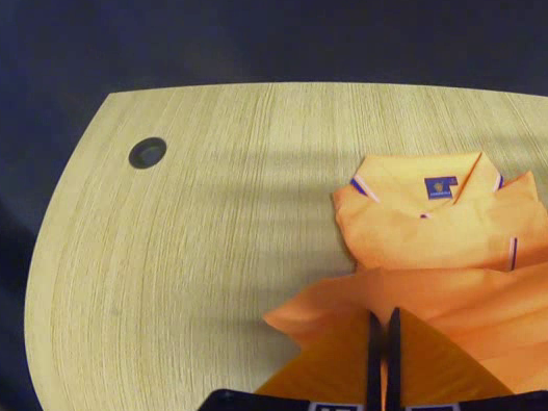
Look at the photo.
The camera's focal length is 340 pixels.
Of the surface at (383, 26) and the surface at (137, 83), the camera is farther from the surface at (137, 83).
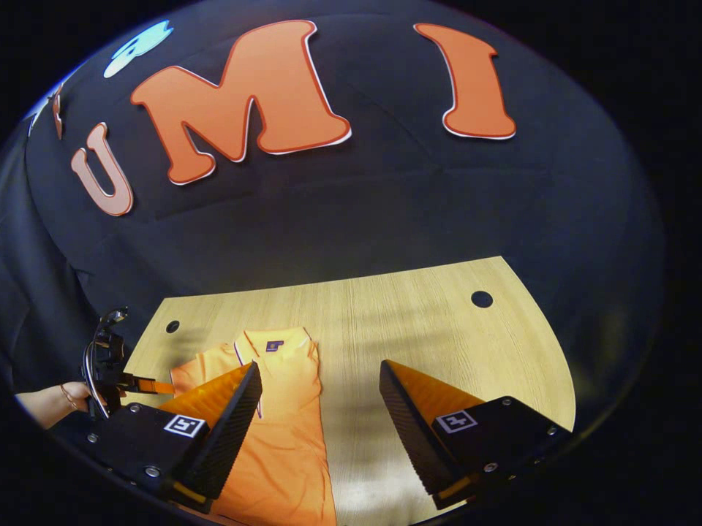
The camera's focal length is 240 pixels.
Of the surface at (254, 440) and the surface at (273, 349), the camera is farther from the surface at (273, 349).
